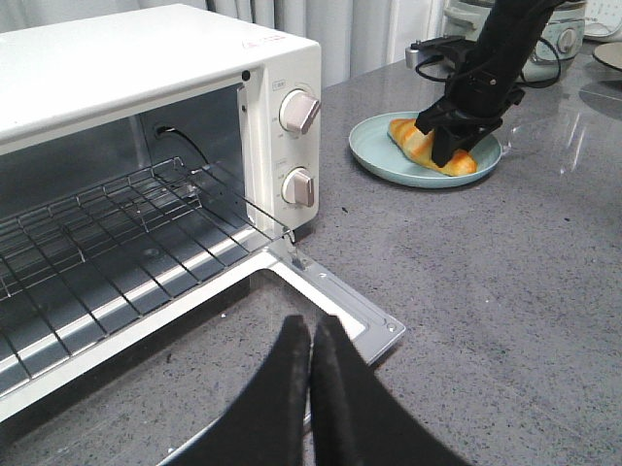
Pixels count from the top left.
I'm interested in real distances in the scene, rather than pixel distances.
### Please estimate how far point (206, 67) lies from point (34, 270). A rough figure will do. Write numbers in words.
twenty-six centimetres

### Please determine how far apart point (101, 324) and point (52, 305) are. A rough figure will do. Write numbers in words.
seven centimetres

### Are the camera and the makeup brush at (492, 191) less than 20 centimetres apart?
not in this picture

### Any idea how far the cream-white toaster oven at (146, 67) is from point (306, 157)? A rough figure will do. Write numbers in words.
sixteen centimetres

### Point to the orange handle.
orange handle not found

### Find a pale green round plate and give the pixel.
(383, 161)

